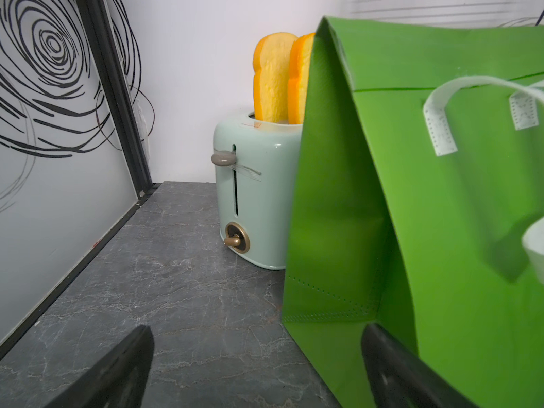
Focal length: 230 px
Centering the claw on the bag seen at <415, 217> means moving it 2.8 inches right and 1.5 inches up.
Along the tool axis, the bag sits beyond the tool tip by 1.0 inches.
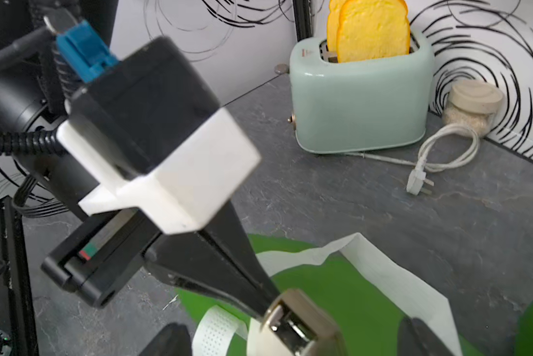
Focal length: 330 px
Along the tool axis, the mint toaster sits beyond the tool tip by 16.7 inches.
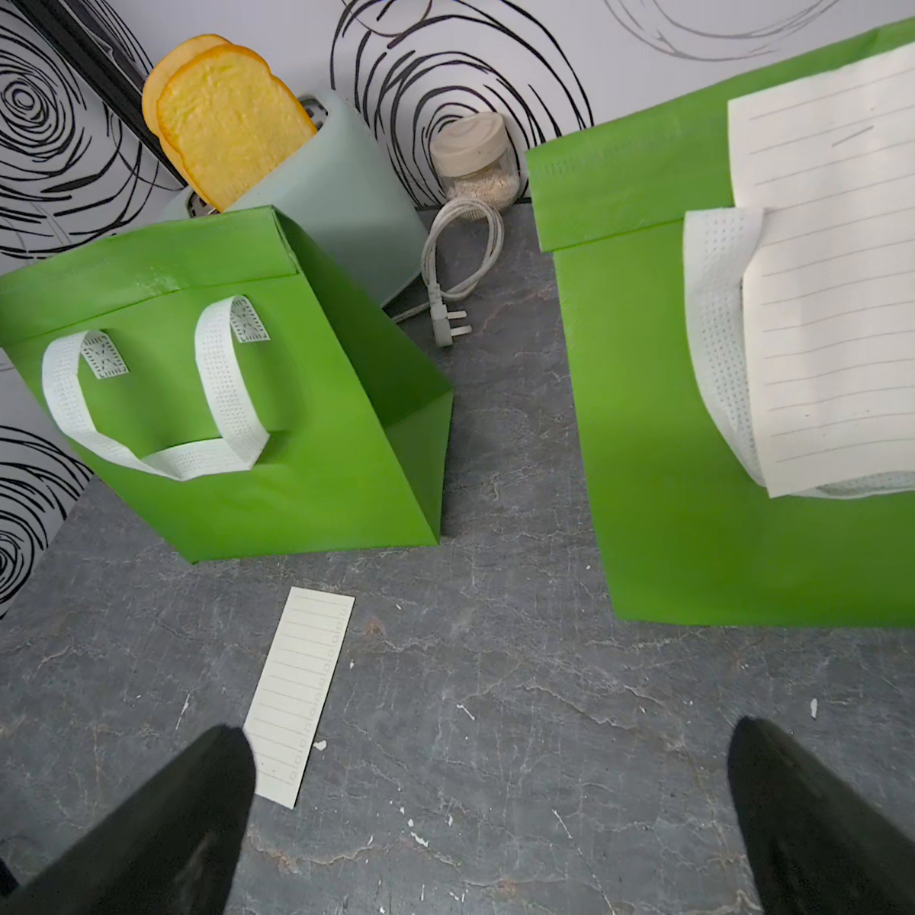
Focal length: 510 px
Along the tool axis, the green bag seen at <348, 398> sits beyond the tool tip by 9.5 inches.
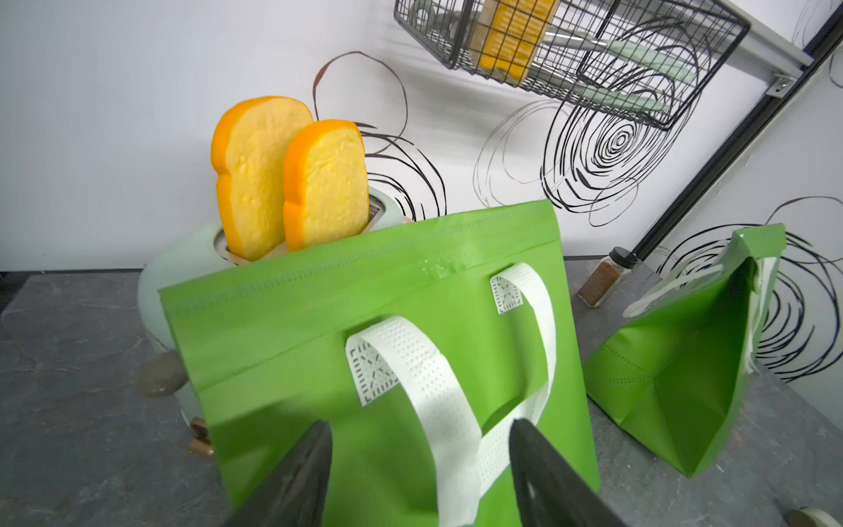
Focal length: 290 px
Along the tool axis, the bag seen at <303, 332> sits beyond the tool tip by 1.1 inches.
